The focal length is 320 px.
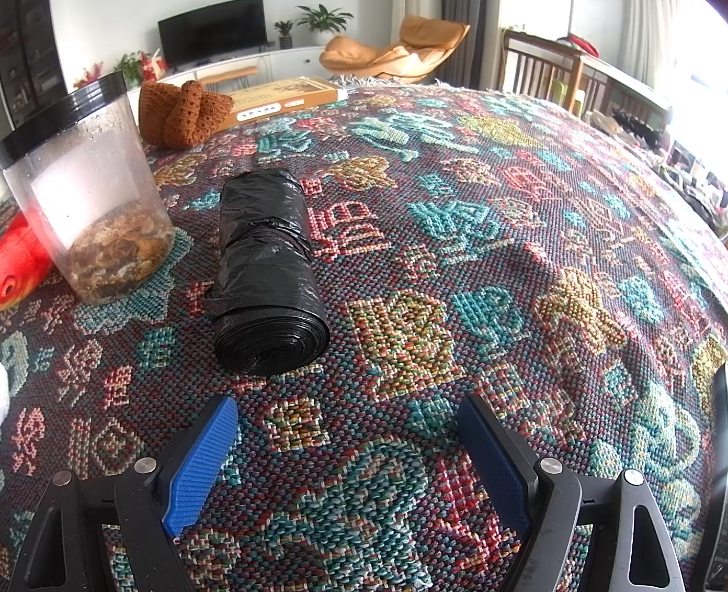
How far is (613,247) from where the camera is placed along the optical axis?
197 millimetres

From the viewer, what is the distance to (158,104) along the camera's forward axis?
262 millimetres

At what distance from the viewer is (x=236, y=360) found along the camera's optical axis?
0.113 meters

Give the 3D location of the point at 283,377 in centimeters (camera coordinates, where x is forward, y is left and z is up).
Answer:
(12.6, 3.3, -3.3)

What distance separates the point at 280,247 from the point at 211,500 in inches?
4.05

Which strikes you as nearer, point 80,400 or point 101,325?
point 80,400

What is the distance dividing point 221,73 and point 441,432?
2833mm

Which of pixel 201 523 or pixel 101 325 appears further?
pixel 101 325

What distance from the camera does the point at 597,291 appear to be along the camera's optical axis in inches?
6.24

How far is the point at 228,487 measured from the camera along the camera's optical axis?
0.095 m

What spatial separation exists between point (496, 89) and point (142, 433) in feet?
8.856

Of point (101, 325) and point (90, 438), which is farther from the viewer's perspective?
point (101, 325)

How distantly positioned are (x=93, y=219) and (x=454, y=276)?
0.194 m

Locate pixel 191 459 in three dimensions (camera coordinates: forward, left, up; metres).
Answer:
(0.070, 0.046, -0.044)

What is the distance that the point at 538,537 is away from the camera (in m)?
0.045

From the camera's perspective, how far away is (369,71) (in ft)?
4.818

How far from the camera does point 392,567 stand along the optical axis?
0.259ft

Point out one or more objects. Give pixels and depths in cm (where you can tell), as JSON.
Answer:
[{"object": "flat yellow box", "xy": [281, 102], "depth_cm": 34.1}, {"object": "clear plastic jar", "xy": [87, 196]}, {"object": "black bag roll", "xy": [265, 275], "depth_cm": 11.5}]
